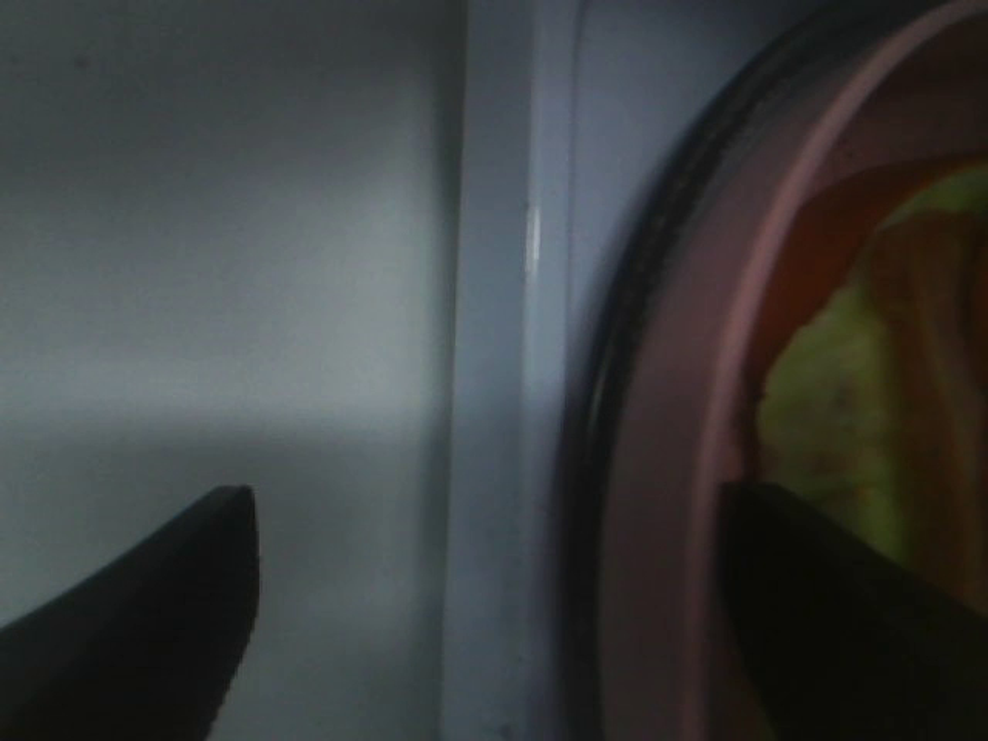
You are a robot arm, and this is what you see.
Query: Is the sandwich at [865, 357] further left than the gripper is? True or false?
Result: false
